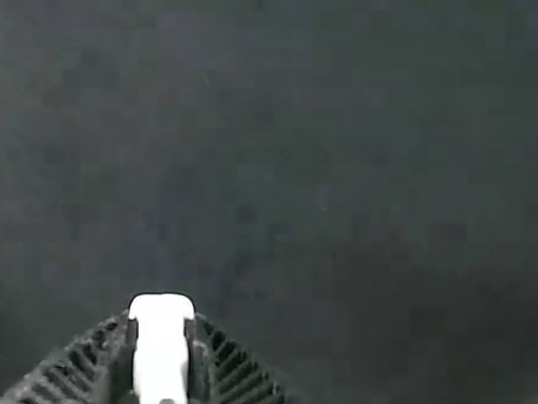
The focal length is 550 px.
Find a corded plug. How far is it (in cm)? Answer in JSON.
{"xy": [159, 370], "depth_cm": 11.6}
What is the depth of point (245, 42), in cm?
22.5
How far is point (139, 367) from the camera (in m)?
0.119
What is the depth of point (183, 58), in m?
0.227
